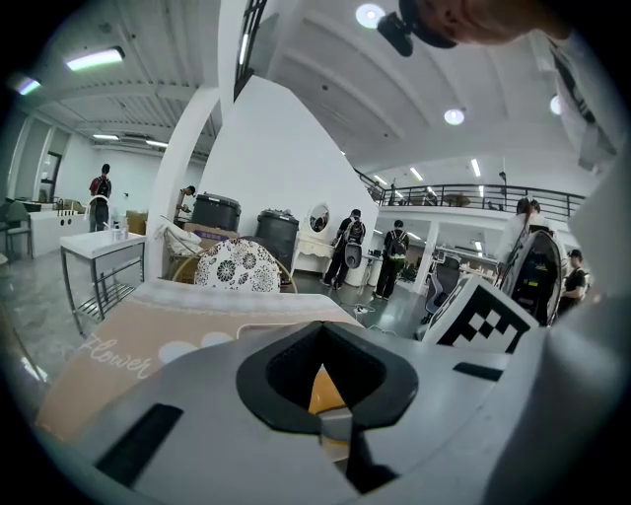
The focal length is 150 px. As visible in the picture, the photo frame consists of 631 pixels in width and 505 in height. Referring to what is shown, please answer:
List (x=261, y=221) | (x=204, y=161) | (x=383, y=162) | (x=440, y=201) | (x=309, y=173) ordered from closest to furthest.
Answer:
(x=261, y=221) → (x=309, y=173) → (x=204, y=161) → (x=440, y=201) → (x=383, y=162)

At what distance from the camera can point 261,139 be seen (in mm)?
2041

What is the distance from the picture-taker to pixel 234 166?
1.959 metres

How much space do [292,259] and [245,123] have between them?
7.773 feet

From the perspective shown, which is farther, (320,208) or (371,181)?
(371,181)

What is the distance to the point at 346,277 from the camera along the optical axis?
3.179 meters

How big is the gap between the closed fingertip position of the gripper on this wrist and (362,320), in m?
1.877

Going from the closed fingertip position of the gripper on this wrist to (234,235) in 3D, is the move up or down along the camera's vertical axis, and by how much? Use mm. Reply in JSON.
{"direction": "up", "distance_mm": 232}

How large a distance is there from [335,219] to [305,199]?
77.6 cm

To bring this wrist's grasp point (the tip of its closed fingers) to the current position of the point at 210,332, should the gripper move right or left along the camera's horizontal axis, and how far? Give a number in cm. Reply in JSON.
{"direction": "left", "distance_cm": 21.7}

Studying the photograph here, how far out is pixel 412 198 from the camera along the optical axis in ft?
15.856

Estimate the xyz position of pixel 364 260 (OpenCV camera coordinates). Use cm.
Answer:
(104.2, 20.3, 315.5)

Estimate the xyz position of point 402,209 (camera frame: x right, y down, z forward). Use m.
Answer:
(2.915, -1.423, 4.535)

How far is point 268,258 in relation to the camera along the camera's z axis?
2.376 feet

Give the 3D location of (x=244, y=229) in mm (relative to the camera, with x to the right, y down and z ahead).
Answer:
(-1144, -353, 2205)

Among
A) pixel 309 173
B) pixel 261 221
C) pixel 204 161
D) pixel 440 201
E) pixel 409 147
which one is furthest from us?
pixel 409 147

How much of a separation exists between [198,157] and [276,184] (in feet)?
10.665

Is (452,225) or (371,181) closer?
(452,225)

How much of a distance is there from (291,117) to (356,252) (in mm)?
2728

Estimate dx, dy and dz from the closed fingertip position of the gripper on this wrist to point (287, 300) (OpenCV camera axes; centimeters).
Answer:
(-10.1, 10.4, 35.1)

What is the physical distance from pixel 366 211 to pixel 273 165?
2.302 m

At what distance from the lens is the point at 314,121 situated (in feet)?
7.764

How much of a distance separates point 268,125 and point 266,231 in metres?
1.915

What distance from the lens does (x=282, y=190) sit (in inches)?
94.10

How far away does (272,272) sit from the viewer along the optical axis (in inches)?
28.03

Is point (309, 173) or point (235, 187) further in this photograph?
point (309, 173)

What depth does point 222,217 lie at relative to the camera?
1.506 metres
